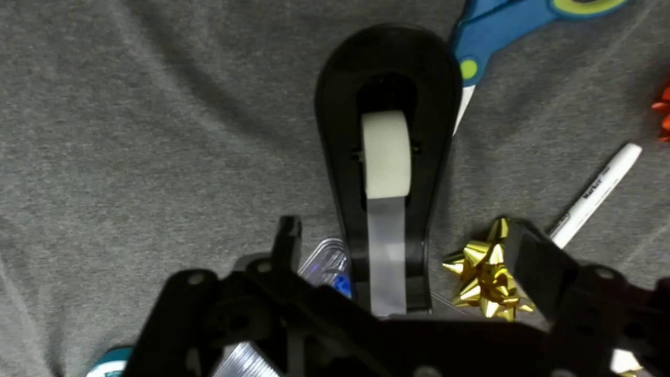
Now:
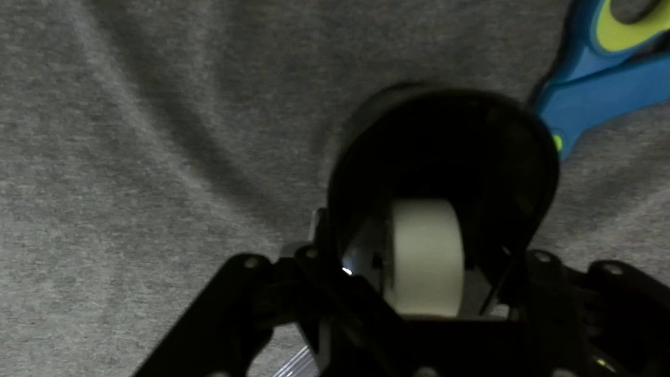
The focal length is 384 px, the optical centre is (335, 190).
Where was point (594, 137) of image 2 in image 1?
[503, 60]
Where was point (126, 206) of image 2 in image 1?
[162, 152]
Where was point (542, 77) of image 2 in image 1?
[457, 17]
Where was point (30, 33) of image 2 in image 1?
[80, 25]
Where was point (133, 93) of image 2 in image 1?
[160, 63]
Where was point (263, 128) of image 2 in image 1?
[258, 79]
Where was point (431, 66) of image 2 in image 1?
[375, 18]
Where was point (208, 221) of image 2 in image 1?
[224, 157]
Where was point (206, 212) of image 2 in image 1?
[223, 150]
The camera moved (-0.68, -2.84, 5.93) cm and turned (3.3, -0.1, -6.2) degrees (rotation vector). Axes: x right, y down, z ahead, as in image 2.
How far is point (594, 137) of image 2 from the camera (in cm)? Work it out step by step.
Same point in image 1: (503, 60)
Lens distortion: small
Corrected for the turn = (503, 60) rotated by (-3.3, 0.1, 6.2) degrees = (513, 103)
Shift in x = 513 − 594 = -81 px
Pixels from centre = 513 − 335 = 178 px
Depth = (focal length × move right − pixels from centre × move ahead) ÷ shift = (384 × (-0.68) − 178 × 5.93) ÷ (-81) = (-261.12 − 1055.54) ÷ (-81) = -1316.66 ÷ (-81) = 16.3 cm
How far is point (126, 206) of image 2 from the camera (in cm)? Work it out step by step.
Same point in image 1: (162, 152)
Lens distortion: small
Corrected for the turn = (162, 152) rotated by (-3.3, 0.1, 6.2) degrees = (168, 156)
Shift in y = 156 − 206 = -50 px
Pixels from centre = 156 − 190 = -34 px
Depth = (focal length × move down − pixels from centre × move ahead) ÷ shift = (384 × (-2.84) − (-34) × 5.93) ÷ (-50) = (-1090.56 − (-201.62)) ÷ (-50) = -888.94 ÷ (-50) = 17.8 cm
